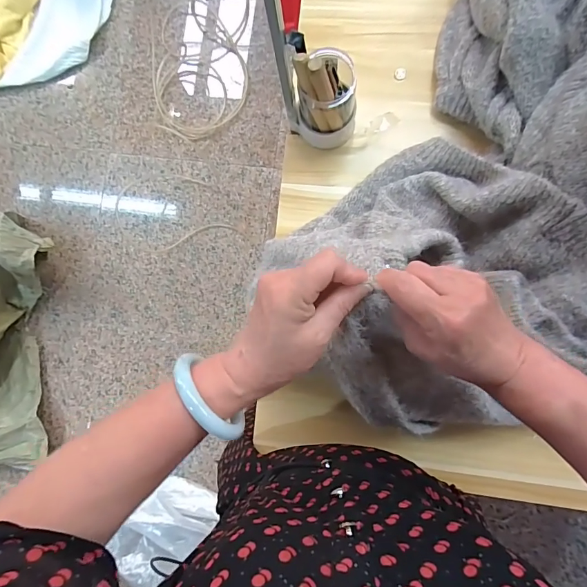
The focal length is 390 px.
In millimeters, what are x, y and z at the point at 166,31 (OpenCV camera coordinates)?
(-449, -924, 1366)

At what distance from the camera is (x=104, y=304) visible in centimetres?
136.0

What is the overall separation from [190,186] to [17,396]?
3.108 feet

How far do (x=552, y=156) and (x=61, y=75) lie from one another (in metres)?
1.64

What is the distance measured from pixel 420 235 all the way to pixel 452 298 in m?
0.20

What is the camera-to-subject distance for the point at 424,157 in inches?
20.75

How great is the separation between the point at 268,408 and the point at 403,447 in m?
0.20

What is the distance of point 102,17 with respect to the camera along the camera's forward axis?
4.605ft

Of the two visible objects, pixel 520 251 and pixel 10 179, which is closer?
pixel 520 251

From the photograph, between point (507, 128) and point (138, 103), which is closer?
point (507, 128)

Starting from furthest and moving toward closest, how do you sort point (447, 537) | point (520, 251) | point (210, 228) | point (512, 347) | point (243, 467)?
point (210, 228), point (243, 467), point (520, 251), point (512, 347), point (447, 537)

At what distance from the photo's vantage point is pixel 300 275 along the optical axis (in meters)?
0.24

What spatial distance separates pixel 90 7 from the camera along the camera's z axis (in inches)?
55.21

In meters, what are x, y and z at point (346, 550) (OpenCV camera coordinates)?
(0.032, 0.154, 0.233)

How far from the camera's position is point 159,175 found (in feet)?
4.46

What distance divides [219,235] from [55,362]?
72.6 cm

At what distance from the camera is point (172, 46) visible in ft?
4.46

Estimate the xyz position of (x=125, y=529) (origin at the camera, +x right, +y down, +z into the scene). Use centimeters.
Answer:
(-52.4, 73.6, 120.8)

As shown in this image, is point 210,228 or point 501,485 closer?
point 501,485

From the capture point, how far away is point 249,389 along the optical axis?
25.6cm

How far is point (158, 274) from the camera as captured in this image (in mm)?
1338

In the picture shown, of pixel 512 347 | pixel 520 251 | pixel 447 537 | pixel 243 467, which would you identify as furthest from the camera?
pixel 243 467

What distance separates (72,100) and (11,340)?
0.88 metres
